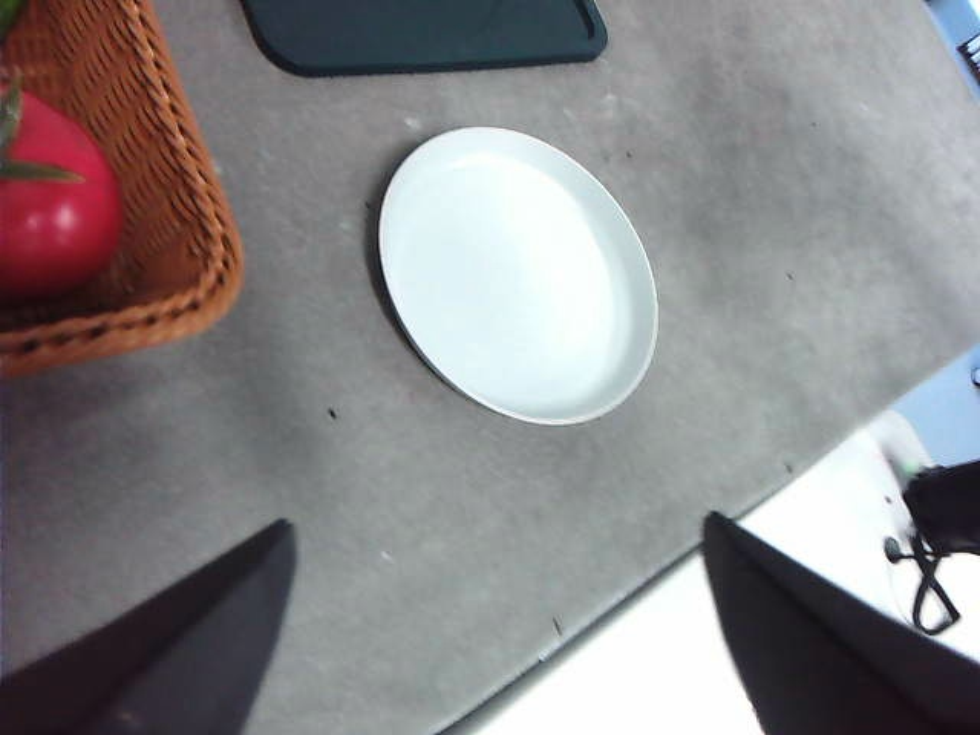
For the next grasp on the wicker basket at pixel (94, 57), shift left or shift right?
left
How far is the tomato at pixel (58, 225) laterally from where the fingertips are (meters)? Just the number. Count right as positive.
-0.153
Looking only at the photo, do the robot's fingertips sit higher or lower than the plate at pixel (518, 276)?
lower
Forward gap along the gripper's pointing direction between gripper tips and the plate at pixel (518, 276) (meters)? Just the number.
0.308
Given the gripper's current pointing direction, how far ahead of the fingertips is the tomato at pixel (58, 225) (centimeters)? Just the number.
13.8
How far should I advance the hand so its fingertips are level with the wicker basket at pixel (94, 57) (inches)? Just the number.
8.9
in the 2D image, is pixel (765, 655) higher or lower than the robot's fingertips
lower
